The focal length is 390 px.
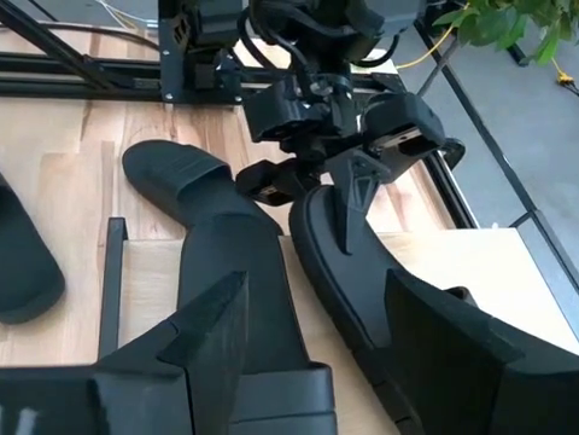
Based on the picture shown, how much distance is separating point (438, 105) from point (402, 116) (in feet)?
7.51

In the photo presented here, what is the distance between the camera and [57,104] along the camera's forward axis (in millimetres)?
558

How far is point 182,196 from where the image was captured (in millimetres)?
464

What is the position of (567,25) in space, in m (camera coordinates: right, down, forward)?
(0.271, -0.186, 0.380)

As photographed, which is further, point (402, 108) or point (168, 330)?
point (402, 108)

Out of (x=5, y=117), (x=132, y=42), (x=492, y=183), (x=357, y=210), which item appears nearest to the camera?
(x=357, y=210)

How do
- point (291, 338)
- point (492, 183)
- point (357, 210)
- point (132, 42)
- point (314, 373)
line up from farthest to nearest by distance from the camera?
point (492, 183) > point (132, 42) > point (357, 210) > point (291, 338) > point (314, 373)

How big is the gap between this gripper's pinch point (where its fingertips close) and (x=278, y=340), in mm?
172

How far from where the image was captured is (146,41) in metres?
0.68

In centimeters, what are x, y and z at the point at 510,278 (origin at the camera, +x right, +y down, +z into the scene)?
(21.5, 5.9, 38.0)

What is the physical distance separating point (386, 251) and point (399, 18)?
187 millimetres

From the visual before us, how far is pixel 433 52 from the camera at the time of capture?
104.30 inches

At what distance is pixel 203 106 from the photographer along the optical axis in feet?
2.05

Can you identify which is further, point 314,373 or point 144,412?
point 314,373

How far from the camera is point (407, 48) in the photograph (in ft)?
8.57

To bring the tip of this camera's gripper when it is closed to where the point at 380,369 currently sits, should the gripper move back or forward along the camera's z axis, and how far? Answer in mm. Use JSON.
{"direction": "forward", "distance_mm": 171}

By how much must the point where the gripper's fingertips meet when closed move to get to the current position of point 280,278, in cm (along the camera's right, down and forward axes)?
(-1.6, 3.0, 20.0)

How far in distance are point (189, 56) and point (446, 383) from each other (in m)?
0.59

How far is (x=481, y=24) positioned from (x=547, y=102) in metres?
2.85

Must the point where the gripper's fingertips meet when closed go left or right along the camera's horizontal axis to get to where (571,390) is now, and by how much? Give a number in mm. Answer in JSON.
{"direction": "right", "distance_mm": 25}

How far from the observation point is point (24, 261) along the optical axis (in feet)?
1.33

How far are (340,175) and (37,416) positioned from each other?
0.947ft

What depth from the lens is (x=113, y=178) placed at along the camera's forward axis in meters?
0.52

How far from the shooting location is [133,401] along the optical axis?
0.04m

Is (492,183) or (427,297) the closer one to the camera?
(427,297)

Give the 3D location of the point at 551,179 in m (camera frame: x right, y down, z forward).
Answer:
(1.479, -0.214, 2.201)

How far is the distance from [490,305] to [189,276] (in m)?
0.27
